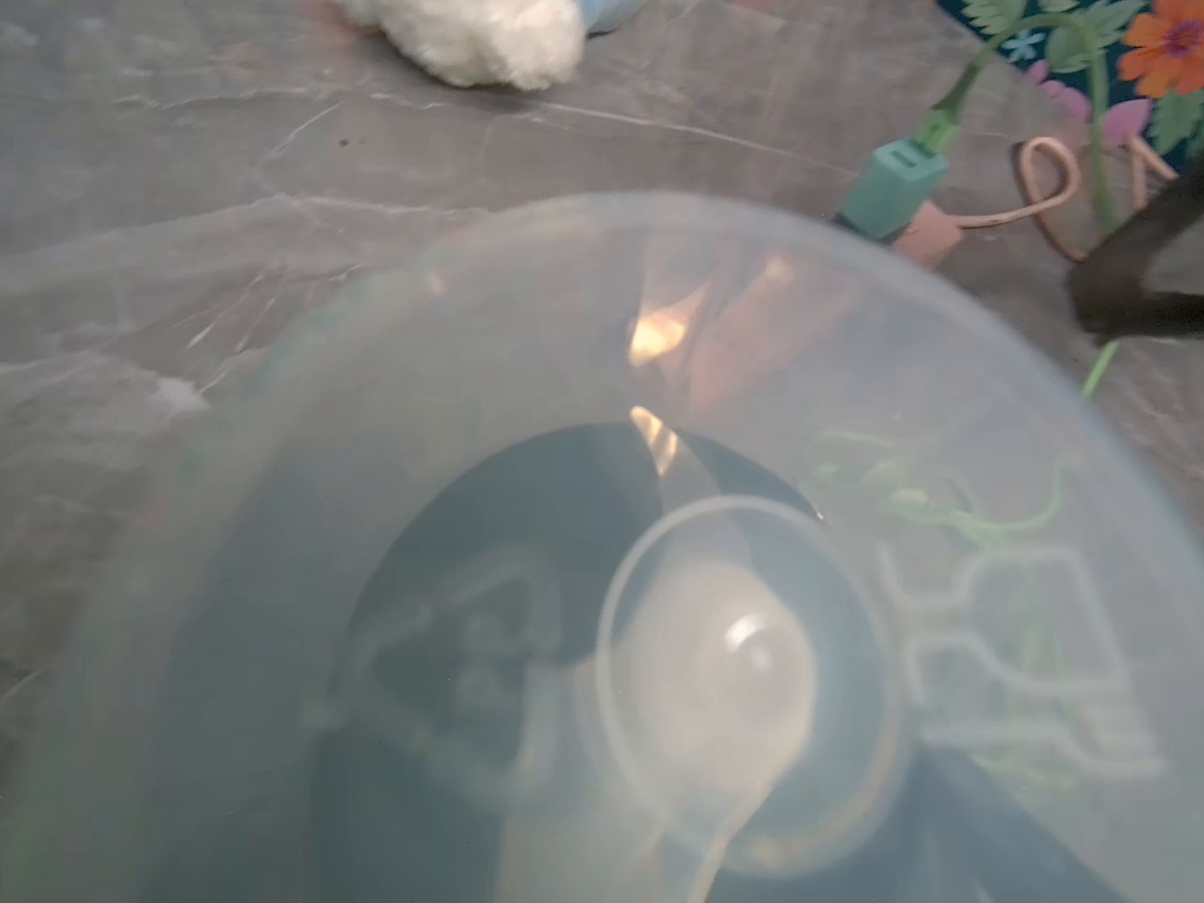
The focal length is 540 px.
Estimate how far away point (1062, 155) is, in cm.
47.6
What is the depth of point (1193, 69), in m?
0.485
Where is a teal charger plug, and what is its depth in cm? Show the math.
Position in the image: (904, 174)
Opposite edges: (863, 172), (921, 207)
Size in the image = sqrt((921 - 863)^2 + (207 - 172)^2) = 68 px
True size: about 3.6 cm
Distance = focal length * true size / size in the image = 540 * 3.6 / 68 = 28.6 cm
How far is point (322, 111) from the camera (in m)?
0.297
